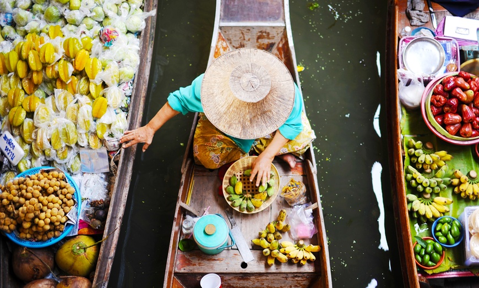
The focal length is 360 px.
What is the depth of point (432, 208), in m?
3.066
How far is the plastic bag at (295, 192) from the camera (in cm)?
295.7
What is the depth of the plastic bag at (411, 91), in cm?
333.2
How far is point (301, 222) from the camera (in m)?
2.879
